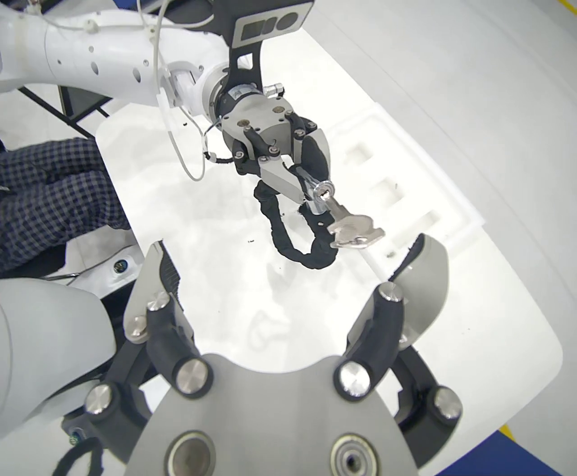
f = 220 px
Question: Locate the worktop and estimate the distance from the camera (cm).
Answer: (216,288), 41.8 centimetres

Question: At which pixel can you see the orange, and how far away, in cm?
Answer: No orange in this image.

